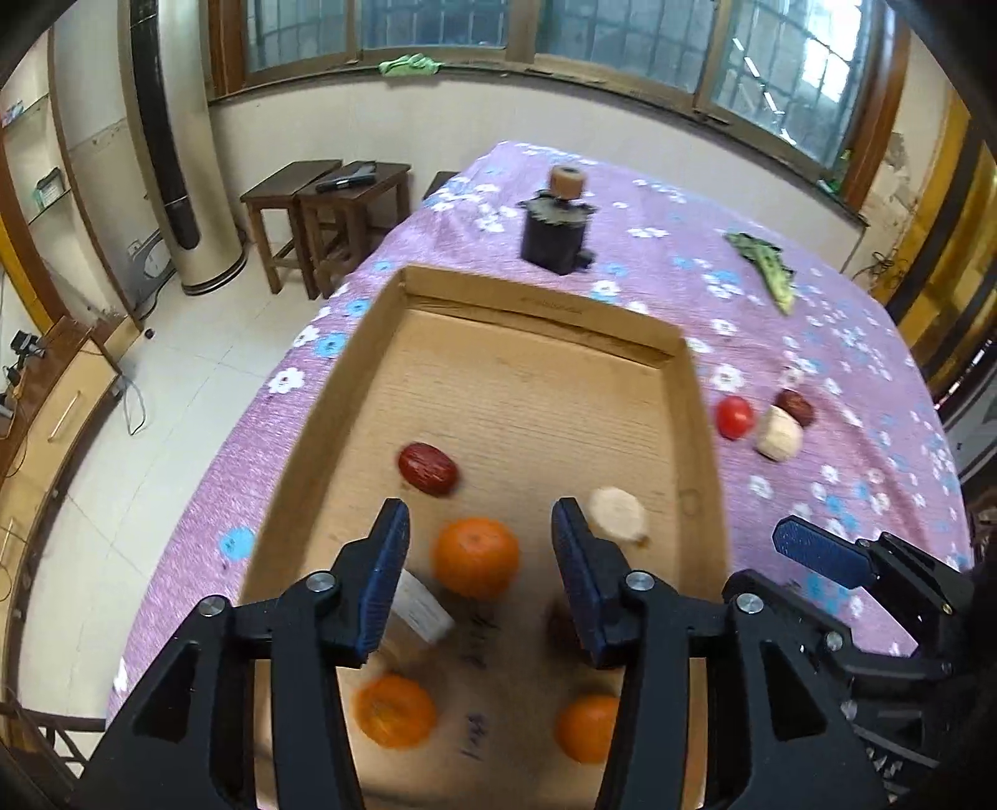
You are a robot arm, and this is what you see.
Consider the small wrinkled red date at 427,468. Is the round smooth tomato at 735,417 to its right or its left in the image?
right

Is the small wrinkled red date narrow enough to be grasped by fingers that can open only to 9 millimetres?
Nope

